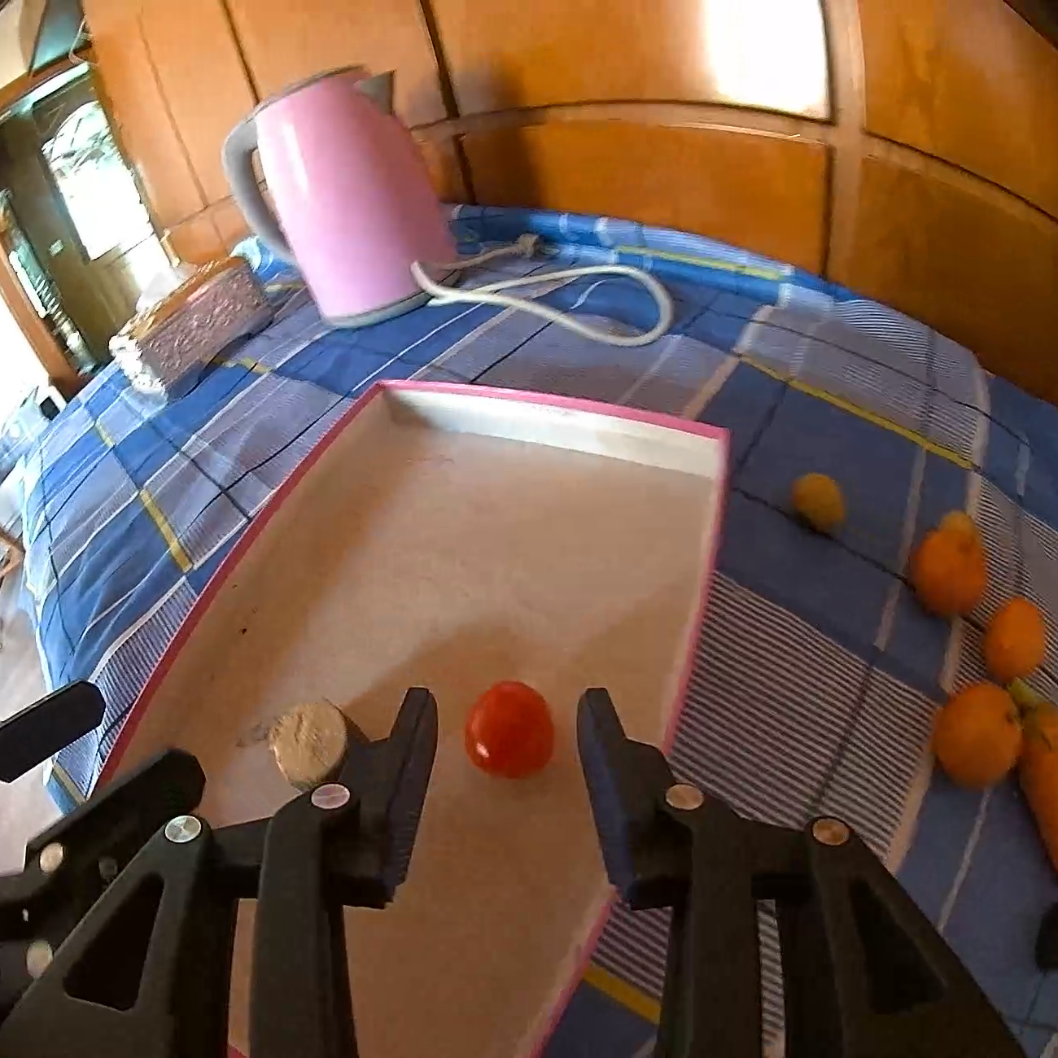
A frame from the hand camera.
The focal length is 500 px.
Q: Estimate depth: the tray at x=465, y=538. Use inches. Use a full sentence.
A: The range from the camera to the tray at x=465, y=538 is 8.7 inches.
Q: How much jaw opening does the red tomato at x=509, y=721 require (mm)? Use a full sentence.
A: Width-wise, the red tomato at x=509, y=721 comes in at 28 millimeters.
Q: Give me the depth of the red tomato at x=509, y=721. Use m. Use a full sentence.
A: The red tomato at x=509, y=721 is at a depth of 0.149 meters.
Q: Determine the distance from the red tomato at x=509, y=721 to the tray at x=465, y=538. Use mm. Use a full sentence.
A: Going straight from the red tomato at x=509, y=721 to the tray at x=465, y=538 covers 97 millimeters.
